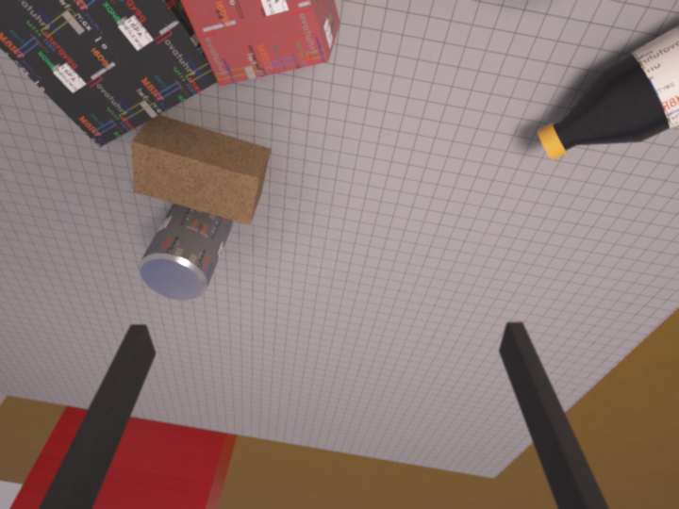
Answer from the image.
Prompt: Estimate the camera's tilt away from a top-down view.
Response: 46 deg

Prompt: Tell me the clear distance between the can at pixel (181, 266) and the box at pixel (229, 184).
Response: 0.8 inches

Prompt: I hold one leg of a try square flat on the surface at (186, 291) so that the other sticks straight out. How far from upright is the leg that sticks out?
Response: 0 deg

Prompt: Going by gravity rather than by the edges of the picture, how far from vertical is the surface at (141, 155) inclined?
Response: 90 deg

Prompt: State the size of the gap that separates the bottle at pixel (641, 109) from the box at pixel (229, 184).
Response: 10.2 inches

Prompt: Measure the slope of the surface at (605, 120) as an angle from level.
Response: 36 deg

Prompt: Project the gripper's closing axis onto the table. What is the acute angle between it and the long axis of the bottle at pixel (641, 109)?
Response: 40 deg

